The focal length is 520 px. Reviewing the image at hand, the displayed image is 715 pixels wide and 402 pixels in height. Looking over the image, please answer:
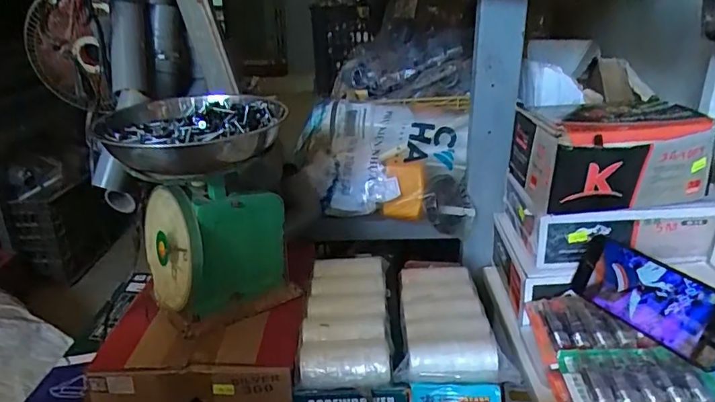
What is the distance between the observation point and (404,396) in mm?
529

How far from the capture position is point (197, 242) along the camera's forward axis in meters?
0.544

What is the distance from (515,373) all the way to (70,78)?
1.296 metres

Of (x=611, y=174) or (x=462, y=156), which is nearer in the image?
(x=611, y=174)

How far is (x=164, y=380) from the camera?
1.712ft

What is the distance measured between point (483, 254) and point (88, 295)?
4.071 feet

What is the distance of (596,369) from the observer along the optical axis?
511 millimetres

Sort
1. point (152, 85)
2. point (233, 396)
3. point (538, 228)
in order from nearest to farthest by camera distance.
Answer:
point (233, 396) → point (538, 228) → point (152, 85)

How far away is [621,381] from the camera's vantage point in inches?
19.55

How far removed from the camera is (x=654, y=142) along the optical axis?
0.546 meters

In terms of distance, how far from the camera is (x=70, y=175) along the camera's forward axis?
179.6 cm

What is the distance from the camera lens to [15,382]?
104.3 centimetres

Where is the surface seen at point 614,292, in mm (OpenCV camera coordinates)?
(286, 101, 573)

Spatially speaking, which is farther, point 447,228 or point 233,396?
point 447,228

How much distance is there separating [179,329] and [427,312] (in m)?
0.285

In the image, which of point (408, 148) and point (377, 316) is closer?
point (377, 316)

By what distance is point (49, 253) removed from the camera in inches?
58.40

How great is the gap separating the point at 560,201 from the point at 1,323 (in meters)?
1.163

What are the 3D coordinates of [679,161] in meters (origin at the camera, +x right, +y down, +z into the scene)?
(0.351, -0.043, 0.562)

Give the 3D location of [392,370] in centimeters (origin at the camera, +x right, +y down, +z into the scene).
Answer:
(3.5, 16.9, 51.3)

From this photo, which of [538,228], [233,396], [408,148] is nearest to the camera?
[233,396]

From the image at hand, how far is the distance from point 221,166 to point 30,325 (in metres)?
0.897

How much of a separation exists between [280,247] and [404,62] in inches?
24.47
